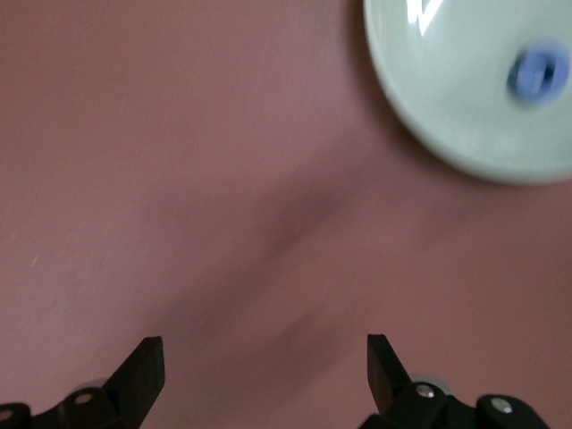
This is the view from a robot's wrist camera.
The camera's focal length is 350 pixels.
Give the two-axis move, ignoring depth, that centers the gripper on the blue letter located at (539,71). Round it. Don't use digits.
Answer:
Right by six inches and up by five inches
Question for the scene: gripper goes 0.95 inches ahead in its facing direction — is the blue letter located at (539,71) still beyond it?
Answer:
Yes
